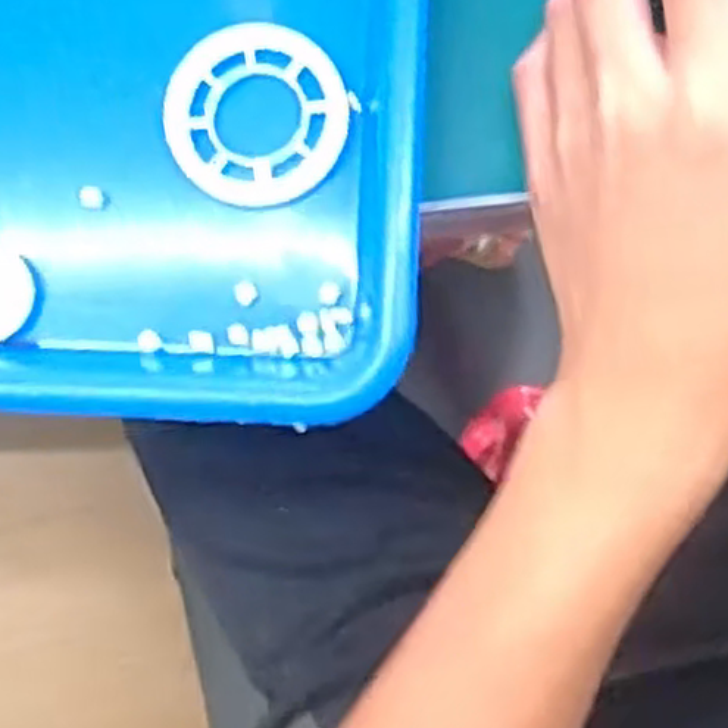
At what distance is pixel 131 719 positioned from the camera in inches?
28.66

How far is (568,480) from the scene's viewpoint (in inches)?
11.67

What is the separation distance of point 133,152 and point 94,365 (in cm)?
7.1

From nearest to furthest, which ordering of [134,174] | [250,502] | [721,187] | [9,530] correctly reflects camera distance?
[721,187], [134,174], [250,502], [9,530]

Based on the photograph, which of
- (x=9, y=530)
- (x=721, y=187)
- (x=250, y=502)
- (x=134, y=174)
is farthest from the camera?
(x=9, y=530)

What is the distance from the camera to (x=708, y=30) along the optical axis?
0.27m

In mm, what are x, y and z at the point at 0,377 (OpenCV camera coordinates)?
(-113, 4, 343)

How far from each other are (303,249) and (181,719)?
1.602 feet

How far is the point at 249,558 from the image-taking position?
1.736ft

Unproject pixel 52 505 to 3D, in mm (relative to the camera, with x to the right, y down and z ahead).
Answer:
(-200, 90, 709)

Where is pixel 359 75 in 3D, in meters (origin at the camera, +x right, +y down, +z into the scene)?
(-0.001, -0.094, 0.344)

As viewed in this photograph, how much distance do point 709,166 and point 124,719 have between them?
0.59m

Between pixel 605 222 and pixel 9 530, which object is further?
pixel 9 530

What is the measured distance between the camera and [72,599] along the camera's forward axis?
2.363ft

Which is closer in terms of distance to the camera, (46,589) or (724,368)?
(724,368)

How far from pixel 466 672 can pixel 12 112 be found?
231 mm

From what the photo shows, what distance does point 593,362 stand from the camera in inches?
11.56

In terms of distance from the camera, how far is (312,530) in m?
0.52

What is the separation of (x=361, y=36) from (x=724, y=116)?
0.13m

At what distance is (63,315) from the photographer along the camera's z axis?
0.36m

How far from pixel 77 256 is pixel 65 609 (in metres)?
0.42

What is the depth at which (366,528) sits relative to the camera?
0.52 meters
